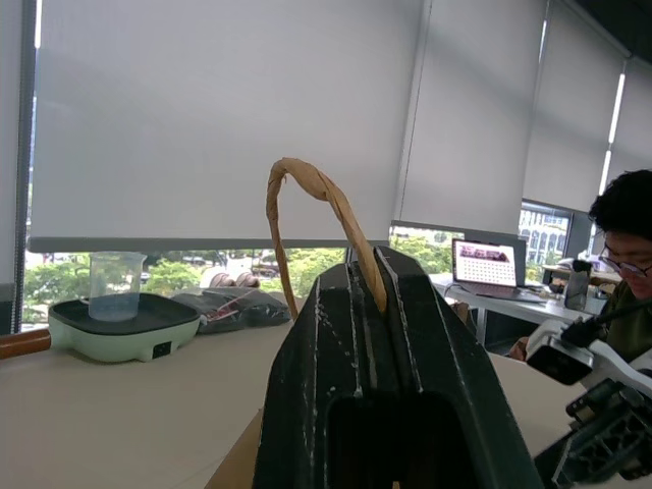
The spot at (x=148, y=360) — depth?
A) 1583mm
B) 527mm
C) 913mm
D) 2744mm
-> B)
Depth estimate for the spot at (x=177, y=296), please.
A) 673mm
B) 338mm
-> A)
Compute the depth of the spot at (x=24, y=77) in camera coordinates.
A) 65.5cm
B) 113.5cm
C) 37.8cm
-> A)
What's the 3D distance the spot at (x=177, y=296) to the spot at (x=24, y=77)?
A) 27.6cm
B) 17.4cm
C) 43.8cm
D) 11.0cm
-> C)
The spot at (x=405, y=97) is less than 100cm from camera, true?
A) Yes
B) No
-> B)
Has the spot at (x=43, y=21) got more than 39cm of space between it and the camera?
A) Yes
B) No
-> A)
